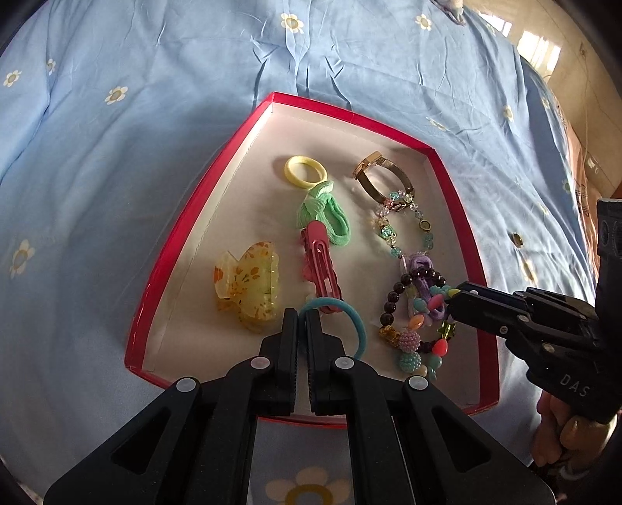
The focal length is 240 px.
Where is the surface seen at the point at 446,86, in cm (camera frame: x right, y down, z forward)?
(32.9, -37.9, 36.0)

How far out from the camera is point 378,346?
129 millimetres

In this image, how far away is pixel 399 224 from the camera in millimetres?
189

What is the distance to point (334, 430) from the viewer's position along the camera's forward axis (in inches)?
4.04

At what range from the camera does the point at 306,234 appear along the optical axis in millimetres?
146

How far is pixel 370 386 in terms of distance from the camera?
6.6cm

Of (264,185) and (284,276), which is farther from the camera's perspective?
(264,185)

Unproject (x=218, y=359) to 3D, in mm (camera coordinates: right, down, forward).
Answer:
(-41, 53, 108)

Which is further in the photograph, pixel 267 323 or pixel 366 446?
pixel 267 323

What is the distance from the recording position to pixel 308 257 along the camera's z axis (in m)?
0.143

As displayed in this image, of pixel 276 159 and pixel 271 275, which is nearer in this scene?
pixel 271 275

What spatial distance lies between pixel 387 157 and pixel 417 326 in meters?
0.199

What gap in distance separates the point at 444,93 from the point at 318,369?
583 mm

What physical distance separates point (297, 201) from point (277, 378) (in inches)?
5.16

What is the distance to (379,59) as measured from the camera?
13.16 inches

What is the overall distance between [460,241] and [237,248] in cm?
18.7

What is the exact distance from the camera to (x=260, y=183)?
0.178 meters
